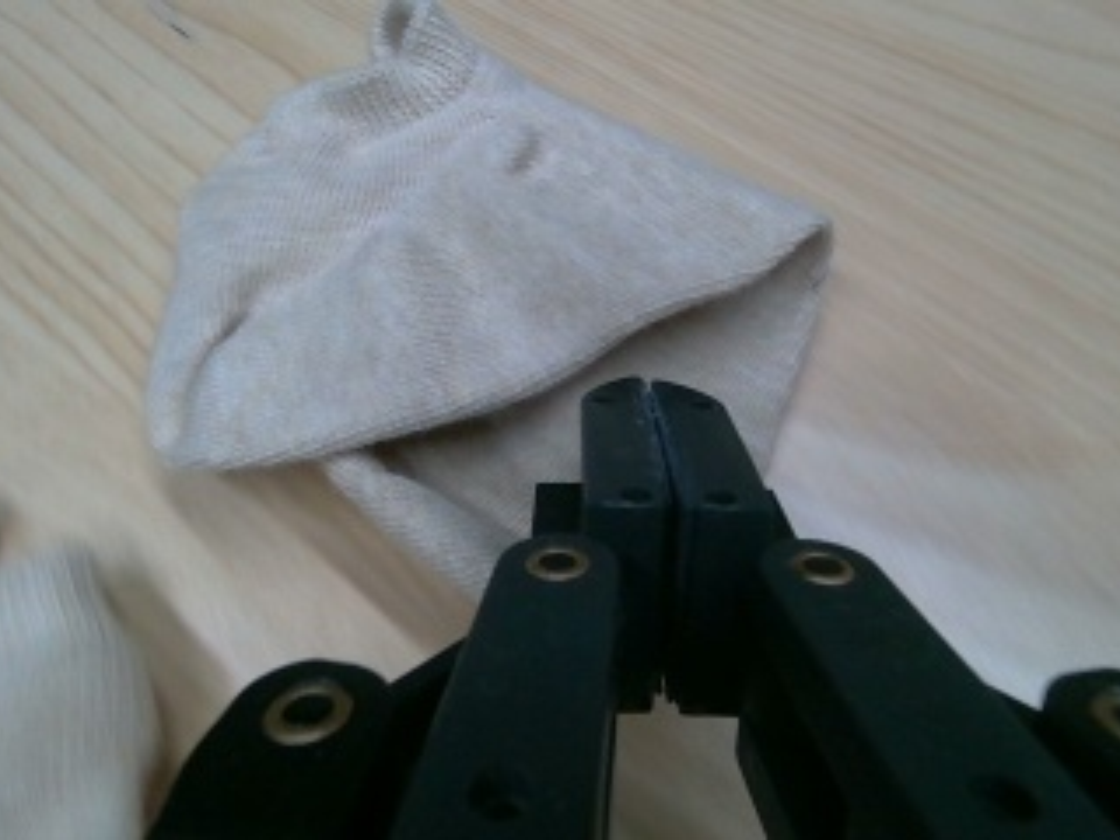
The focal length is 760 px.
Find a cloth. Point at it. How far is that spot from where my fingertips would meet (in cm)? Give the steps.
Where the fingertips would meet: at (643, 463), depth ≈ 11.2 cm
Cloth: at (463, 253), depth ≈ 11.7 cm
Forward = object depth − fingertip depth = 11.7 − 11.2 = 0.5 cm
Right of the fingertips ≈ -2.7 cm
Down from the fingertips ≈ -3.2 cm
Total distance = √(forward² + right² + down²) = √(0.5² + (-2.7)² + (-3.2)²) = 4.2 cm
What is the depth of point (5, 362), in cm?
12.5
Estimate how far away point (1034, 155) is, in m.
0.143
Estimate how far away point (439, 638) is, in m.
0.101
